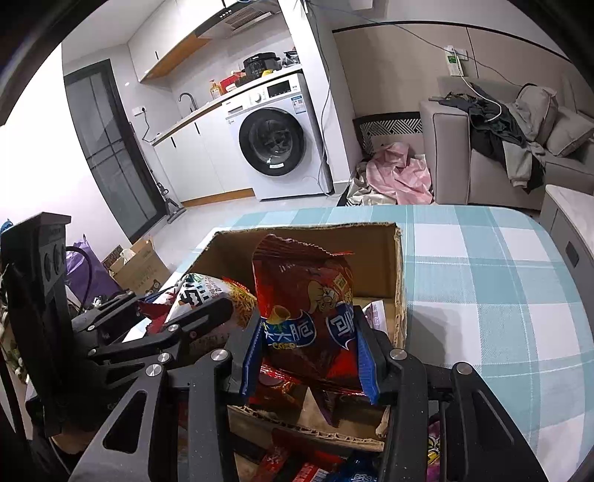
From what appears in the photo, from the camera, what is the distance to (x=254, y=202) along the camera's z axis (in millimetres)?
2029

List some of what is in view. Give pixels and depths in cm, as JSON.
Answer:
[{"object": "table", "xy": [483, 260], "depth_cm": 25.5}]

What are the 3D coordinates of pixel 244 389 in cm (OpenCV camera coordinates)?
(-2.1, 4.4, 6.3)

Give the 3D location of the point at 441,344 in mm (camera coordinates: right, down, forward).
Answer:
(141, 93, 195)

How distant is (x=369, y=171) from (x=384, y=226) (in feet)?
5.175

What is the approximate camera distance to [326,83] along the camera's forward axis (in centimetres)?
114.3

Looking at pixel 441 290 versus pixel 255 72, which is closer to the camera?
pixel 441 290

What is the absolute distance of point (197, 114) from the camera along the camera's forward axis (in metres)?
1.591

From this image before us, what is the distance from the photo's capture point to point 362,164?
5.528 feet

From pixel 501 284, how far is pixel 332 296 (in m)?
0.271

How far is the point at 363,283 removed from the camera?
242 mm

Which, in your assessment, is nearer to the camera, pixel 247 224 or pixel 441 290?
pixel 441 290

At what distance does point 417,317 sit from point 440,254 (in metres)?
0.115

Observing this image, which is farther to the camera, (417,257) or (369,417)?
(417,257)

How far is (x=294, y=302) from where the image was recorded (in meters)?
0.095

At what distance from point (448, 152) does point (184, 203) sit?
272.5 cm

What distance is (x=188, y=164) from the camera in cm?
202.2

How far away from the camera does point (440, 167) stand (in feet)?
3.334
